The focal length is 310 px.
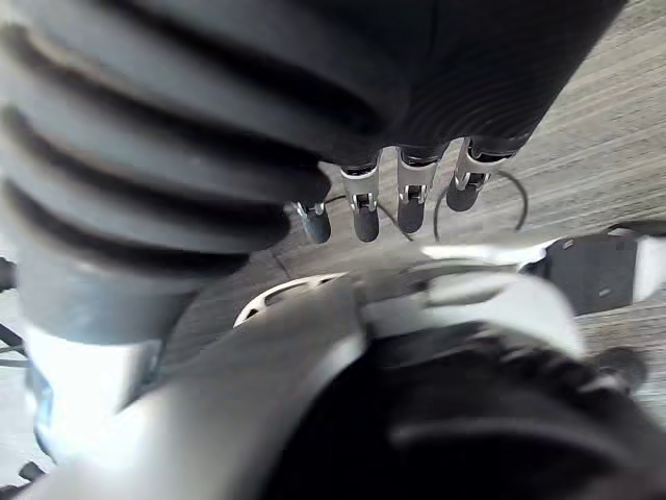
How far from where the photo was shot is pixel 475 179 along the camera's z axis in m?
0.158

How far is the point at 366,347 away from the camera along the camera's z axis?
103mm

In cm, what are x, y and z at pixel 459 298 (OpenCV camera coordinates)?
(4.8, 1.3, 11.5)

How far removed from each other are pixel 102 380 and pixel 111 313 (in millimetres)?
32

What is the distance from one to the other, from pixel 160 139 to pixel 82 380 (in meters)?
0.083

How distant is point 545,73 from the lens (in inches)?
2.65

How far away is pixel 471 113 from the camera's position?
0.291 feet

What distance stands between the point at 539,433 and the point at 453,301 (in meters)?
0.047

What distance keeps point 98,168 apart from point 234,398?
0.061 metres

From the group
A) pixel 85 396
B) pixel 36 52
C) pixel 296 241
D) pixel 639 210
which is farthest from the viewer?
pixel 296 241

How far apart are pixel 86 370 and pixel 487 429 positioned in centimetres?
11.3

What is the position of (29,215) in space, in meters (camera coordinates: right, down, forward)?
(-0.067, -0.010, 0.070)

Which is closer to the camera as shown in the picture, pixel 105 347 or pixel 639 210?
pixel 105 347

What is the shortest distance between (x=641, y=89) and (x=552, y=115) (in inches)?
4.62

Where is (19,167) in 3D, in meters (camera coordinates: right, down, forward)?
(-0.064, -0.020, 0.064)

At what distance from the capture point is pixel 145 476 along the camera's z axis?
7.0 cm

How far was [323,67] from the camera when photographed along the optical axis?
0.169 ft

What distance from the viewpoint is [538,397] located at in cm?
8.5

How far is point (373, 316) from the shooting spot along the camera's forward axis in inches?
4.33

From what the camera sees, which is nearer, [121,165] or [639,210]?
[121,165]

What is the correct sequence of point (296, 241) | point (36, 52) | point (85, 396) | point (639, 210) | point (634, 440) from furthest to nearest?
point (296, 241) > point (639, 210) > point (85, 396) > point (634, 440) > point (36, 52)

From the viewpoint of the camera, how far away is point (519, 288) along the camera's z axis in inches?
4.64
